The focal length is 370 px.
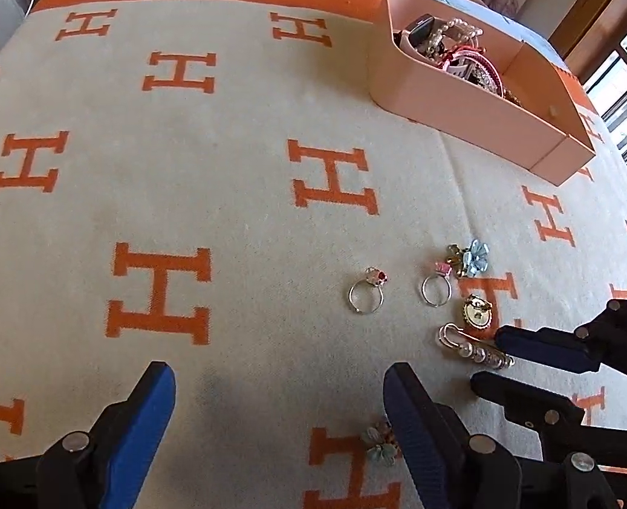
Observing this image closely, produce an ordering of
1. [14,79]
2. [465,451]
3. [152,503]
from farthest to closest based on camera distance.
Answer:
1. [14,79]
2. [152,503]
3. [465,451]

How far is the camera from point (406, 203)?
0.204m

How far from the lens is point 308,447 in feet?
0.462

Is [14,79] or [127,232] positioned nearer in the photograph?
[127,232]

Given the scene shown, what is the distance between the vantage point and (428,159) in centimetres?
22.5

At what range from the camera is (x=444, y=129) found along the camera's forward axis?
23.8 cm

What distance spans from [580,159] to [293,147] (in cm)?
21.8

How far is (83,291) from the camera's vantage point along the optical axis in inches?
5.61

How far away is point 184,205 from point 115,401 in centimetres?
9.6

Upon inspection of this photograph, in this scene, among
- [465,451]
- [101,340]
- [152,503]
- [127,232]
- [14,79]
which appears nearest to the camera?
[465,451]

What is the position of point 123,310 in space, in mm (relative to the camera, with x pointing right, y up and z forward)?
(-82, -24, 144)

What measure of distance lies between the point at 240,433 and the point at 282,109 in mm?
177

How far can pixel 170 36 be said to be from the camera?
0.729 feet

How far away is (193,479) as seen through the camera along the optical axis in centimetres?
12.4

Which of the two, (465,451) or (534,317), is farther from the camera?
(534,317)

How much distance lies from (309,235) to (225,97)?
103mm

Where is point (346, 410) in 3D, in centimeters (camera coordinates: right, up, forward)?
(1.5, -6.7, 15.1)

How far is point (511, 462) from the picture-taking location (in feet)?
0.217

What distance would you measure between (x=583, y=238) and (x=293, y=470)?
0.896 ft

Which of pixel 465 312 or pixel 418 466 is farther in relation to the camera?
pixel 465 312

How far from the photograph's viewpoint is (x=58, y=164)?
163 millimetres

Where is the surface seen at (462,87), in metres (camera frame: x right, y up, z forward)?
(0.095, 0.104, 0.203)

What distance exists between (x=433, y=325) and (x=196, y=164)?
14.6 cm
